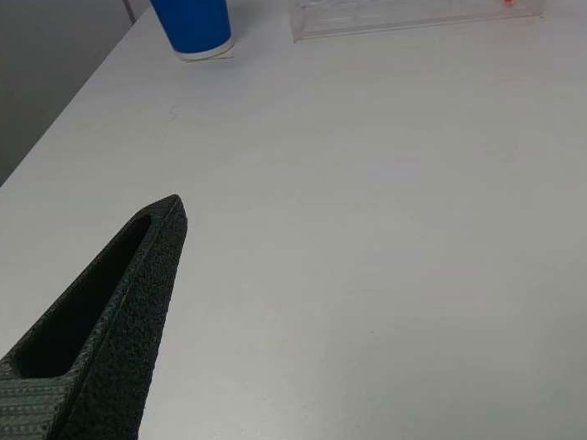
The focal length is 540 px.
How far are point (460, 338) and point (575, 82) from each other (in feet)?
0.860

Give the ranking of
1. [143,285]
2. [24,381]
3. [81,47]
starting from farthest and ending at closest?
1. [81,47]
2. [143,285]
3. [24,381]

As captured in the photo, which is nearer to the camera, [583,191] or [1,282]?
[583,191]

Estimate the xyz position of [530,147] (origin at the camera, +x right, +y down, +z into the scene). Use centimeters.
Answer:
(16.1, -4.9, 34.6)

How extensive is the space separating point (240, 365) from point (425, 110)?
0.244 m

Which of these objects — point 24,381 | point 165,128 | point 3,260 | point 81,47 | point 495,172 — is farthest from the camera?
point 81,47

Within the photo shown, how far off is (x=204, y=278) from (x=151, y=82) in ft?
0.924

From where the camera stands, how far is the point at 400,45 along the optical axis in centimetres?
49.5

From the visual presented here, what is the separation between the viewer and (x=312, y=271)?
0.991ft

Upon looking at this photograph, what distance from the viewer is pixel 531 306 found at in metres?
0.253

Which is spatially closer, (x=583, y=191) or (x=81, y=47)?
(x=583, y=191)

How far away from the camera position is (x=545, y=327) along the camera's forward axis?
24.2cm

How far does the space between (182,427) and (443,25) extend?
1.434ft

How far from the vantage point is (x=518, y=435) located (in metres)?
0.208

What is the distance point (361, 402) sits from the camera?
0.774 ft

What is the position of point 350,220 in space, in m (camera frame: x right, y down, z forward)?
(0.036, 0.000, 0.327)

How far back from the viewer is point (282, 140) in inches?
16.17

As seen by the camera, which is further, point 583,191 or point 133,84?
point 133,84

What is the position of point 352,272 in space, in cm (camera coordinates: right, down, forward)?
(3.4, 2.9, 29.5)

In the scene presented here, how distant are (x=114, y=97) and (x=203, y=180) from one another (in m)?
0.184

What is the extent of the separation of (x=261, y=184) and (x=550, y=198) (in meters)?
0.189

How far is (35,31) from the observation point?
2.689ft

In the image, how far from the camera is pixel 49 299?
1.083ft
